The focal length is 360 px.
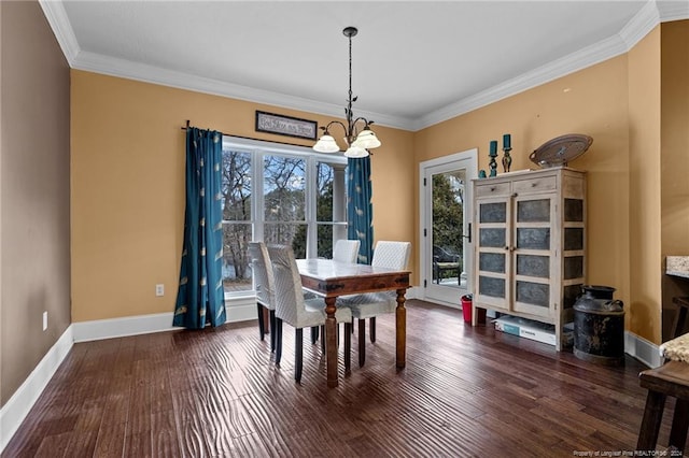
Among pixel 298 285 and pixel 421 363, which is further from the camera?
pixel 421 363

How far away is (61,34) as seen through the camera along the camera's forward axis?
3.03m

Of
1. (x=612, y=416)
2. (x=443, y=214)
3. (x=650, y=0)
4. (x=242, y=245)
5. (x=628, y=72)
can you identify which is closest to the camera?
(x=612, y=416)

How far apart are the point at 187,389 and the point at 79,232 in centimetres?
213

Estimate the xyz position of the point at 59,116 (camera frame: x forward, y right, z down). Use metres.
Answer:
(3.10, -2.46, -0.97)

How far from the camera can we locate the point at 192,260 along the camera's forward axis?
3.95m

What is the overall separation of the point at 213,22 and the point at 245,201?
6.77 ft

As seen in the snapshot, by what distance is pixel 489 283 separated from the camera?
3.96 m

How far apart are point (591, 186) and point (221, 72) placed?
13.1 ft

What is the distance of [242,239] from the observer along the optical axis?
4.50 meters

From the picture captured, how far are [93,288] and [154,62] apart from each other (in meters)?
2.39

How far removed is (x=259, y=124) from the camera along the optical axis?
177 inches

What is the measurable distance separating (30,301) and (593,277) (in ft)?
15.1

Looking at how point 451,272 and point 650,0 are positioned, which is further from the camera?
point 451,272

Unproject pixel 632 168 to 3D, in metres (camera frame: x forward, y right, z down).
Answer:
(3.13, 2.52, -0.53)

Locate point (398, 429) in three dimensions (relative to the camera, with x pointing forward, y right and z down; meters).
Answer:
(2.00, 0.30, 1.12)

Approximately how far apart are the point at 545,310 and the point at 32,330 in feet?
13.4

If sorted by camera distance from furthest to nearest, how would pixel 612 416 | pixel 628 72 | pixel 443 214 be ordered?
pixel 443 214 > pixel 628 72 > pixel 612 416

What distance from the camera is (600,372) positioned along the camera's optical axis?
8.99 feet

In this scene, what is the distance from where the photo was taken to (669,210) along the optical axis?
9.17ft

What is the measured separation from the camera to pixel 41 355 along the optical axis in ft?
8.32

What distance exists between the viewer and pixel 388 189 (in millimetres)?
5527

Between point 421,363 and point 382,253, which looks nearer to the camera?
point 421,363
